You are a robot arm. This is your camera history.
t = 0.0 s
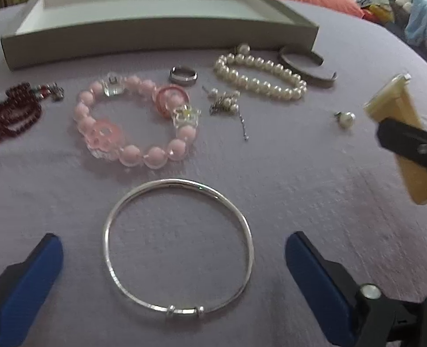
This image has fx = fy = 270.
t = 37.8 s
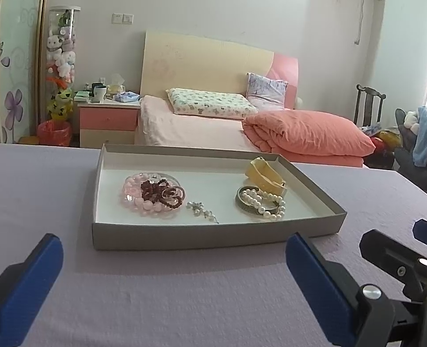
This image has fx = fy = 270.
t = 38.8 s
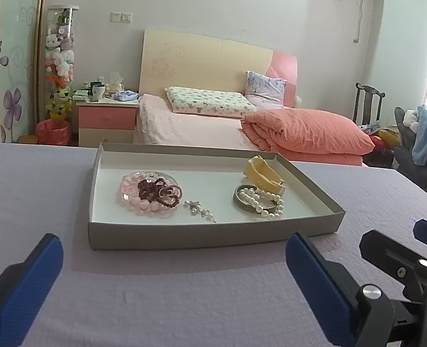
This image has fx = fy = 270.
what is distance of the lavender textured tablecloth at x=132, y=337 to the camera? Roughly 17.3 cm.
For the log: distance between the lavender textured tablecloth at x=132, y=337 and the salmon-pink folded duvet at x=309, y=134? They're about 132.7 cm apart.
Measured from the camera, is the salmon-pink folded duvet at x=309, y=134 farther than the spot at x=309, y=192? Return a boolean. True
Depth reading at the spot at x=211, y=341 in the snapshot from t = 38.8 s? Roughly 18.6 cm.
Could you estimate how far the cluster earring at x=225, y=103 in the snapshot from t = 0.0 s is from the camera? The depth is 18.4 cm.
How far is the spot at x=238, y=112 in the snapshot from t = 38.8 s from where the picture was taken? 196.5 cm.
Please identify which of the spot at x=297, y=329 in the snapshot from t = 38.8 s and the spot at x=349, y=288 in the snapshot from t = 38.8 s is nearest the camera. The nearer one is the spot at x=349, y=288 in the snapshot from t = 38.8 s.
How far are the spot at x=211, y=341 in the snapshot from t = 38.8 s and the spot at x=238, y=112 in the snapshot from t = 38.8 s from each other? Estimated: 187.9 cm.
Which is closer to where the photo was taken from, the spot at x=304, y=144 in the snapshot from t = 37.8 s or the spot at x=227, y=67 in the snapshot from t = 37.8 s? The spot at x=304, y=144 in the snapshot from t = 37.8 s is nearer.
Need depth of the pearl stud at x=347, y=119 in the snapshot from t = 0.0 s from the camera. Depth: 20.2 cm.
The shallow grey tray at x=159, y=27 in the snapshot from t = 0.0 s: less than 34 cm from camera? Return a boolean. True
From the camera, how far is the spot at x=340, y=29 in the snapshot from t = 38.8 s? Roughly 249.8 cm from the viewpoint.
